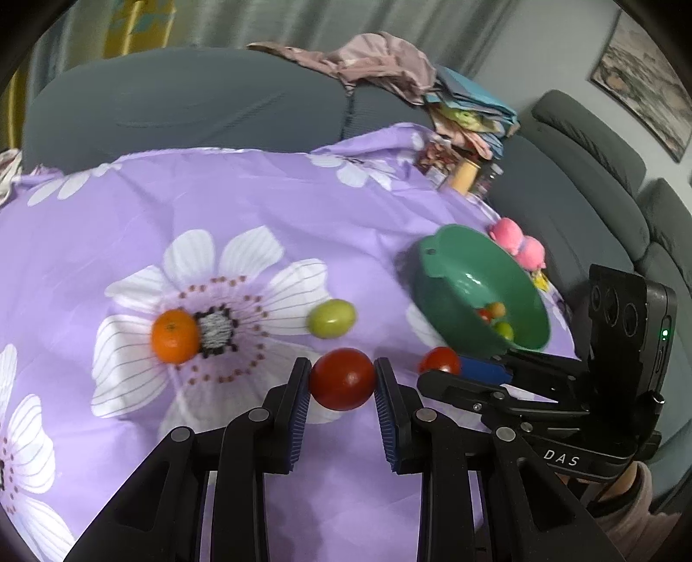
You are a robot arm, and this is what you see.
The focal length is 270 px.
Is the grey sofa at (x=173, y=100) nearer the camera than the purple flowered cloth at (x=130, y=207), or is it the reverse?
The purple flowered cloth, I think.
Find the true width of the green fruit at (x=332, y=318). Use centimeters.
Roughly 4.7 centimeters.
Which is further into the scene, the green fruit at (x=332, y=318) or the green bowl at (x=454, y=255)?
It's the green bowl.
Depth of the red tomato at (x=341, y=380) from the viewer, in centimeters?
That's 10.2 centimeters.
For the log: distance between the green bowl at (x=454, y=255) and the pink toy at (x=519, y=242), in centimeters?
About 35.7 centimeters, straight-line.
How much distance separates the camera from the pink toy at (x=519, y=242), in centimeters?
Close to 56.8 centimeters.
